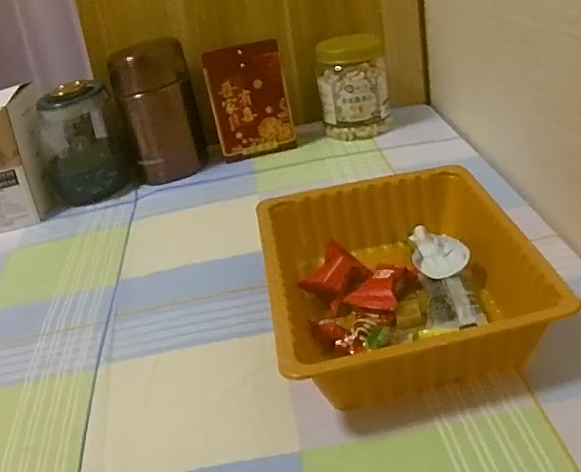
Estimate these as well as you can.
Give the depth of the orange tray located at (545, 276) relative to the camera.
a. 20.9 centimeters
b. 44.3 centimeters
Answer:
b.
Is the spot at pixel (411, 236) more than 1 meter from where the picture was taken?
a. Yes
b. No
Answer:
b.
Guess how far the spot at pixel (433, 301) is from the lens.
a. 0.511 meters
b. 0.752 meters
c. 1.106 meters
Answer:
a.
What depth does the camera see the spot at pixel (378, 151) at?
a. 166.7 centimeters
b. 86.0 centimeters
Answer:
b.
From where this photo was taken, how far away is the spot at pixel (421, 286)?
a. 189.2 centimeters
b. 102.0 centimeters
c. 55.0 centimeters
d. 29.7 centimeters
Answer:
c.
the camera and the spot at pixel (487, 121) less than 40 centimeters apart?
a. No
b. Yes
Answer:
a.
